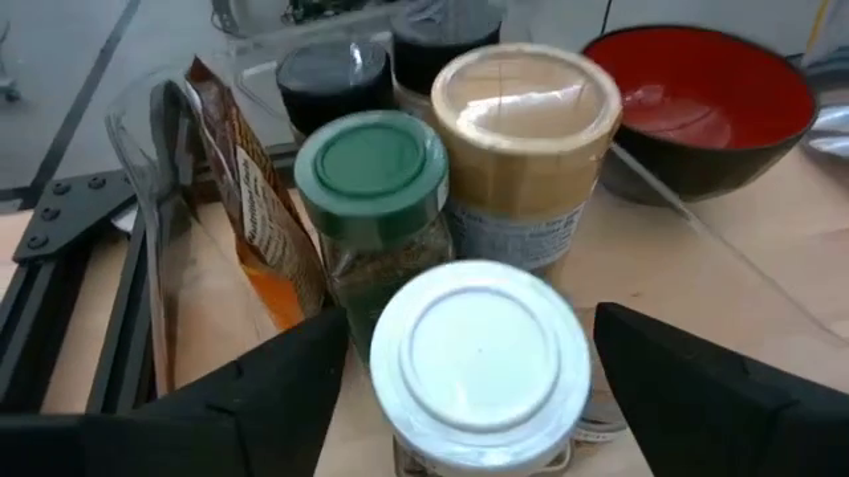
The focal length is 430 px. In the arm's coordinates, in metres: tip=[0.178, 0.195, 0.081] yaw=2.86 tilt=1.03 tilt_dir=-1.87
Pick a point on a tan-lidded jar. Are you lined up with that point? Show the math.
Tan-lidded jar: at (528, 101)
Going straight down, the gripper lands at: (467, 317)
Offset right in the picture ≈ 0.019 m
Offset up in the picture ≈ 0.060 m
Picture right, in the arm's axes = (cos(yaw), sin(yaw)) = (cos(2.86), sin(2.86)) = (-0.961, 0.278)
Picture up, in the arm's axes = (-sin(yaw), cos(yaw)) = (-0.278, -0.961)
Move = offset right × picture right + offset up × picture up = 0.019 × (-0.961, 0.278) + 0.060 × (-0.278, -0.961) = (-0.035, -0.052) m
Target = tip + move = (0.178, 0.195) + (-0.035, -0.052) = (0.143, 0.143) m
Distance to move = √((-0.035)² + (-0.052)²) = 0.063 m
Lined up (within 0.02 m)? 0.063 ≥ 0.02, so no
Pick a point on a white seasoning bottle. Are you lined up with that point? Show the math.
White seasoning bottle: at (482, 347)
Going straight down, the gripper lands at: (467, 317)
Offset right in the picture ≈ 0.000 m
Offset up in the picture ≈ -0.016 m
Picture right, in the arm's axes = (cos(yaw), sin(yaw)) = (cos(2.86), sin(2.86)) = (-0.961, 0.278)
Picture up, in the arm's axes = (-sin(yaw), cos(yaw)) = (-0.278, -0.961)
Move = offset right × picture right + offset up × picture up = 0.000 × (-0.961, 0.278) + (-0.016) × (-0.278, -0.961) = (0.004, 0.015) m
Target = tip + move = (0.178, 0.195) + (0.004, 0.015) = (0.182, 0.210) m
Distance to move = √(0.004² + 0.015²) = 0.016 m
Lined up (within 0.02 m)? 0.016 < 0.02, so yes
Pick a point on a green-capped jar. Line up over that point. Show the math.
Green-capped jar: at (370, 166)
Going straight down, the gripper lands at: (467, 317)
Offset right in the picture ≈ -0.026 m
Offset up in the picture ≈ 0.037 m
Picture right, in the arm's axes = (cos(yaw), sin(yaw)) = (cos(2.86), sin(2.86)) = (-0.961, 0.278)
Picture up, in the arm's axes = (-sin(yaw), cos(yaw)) = (-0.278, -0.961)
Move = offset right × picture right + offset up × picture up = -0.026 × (-0.961, 0.278) + 0.037 × (-0.278, -0.961) = (0.015, -0.043) m
Target = tip + move = (0.178, 0.195) + (0.015, -0.043) = (0.193, 0.152) m
Distance to move = √(0.015² + (-0.043)²) = 0.046 m
Already lined up (within 0.02 m)? 0.046 ≥ 0.02, so no
